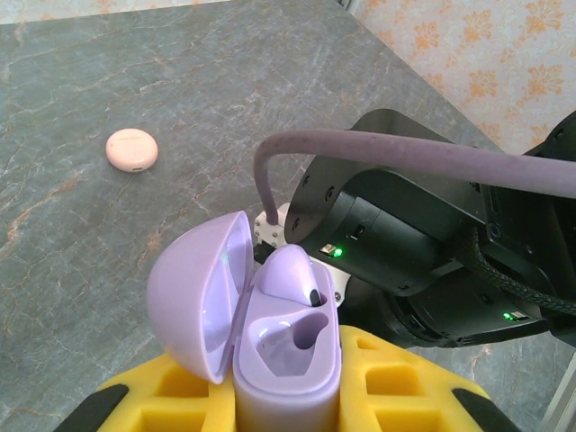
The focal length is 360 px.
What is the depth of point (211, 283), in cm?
6.9
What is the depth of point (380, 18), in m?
0.723
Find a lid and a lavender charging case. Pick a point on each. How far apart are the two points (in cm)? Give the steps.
Lid: pixel (199, 279), depth ≈ 6.8 cm
Lavender charging case: pixel (214, 319), depth ≈ 6.8 cm
Difference in the image plane ≈ 0.8 cm
Depth difference = 6.8 - 6.8 = 0.0 cm
Distance = √(difference in the image plane² + depth difference²) = √(0.8² + 0.0²) = 0.8 cm
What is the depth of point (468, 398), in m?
0.061
